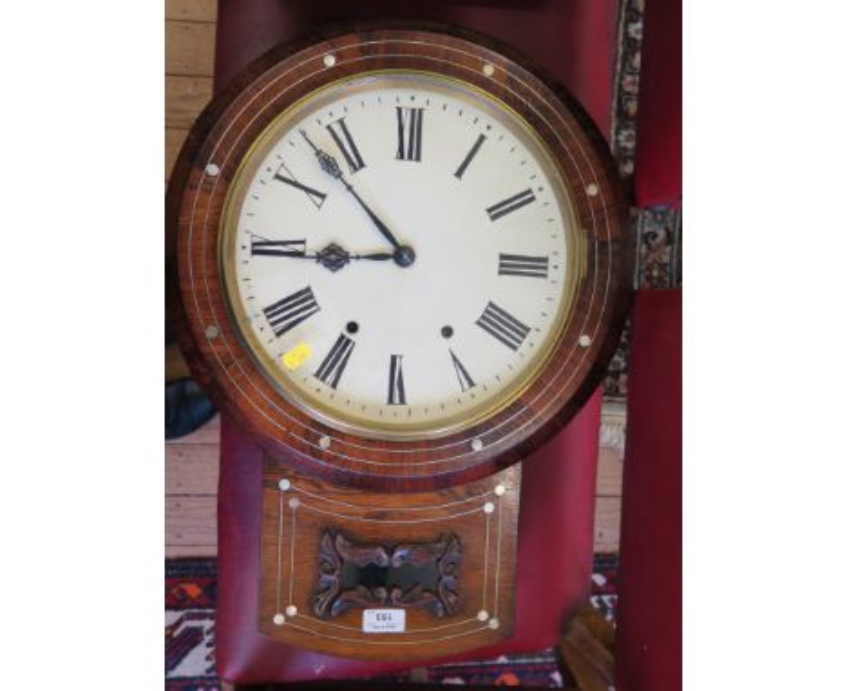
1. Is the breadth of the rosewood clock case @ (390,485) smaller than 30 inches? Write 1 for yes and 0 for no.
1
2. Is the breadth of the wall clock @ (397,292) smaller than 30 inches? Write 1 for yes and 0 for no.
1
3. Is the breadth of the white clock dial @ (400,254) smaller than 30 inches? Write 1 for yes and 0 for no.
1
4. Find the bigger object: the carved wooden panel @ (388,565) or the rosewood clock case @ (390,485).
rosewood clock case
